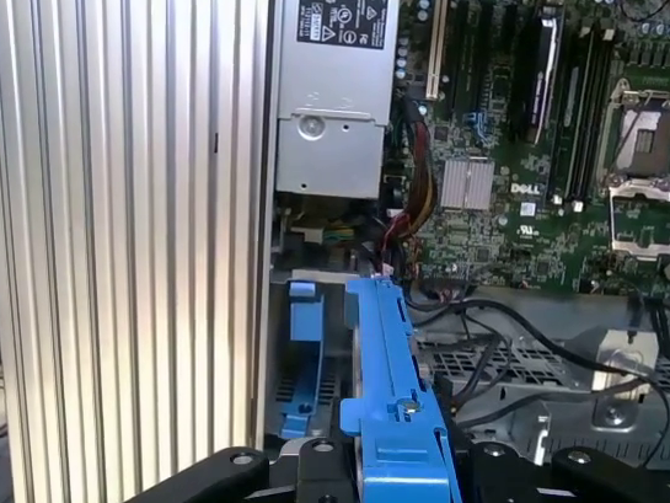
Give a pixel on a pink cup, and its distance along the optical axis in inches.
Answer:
not visible
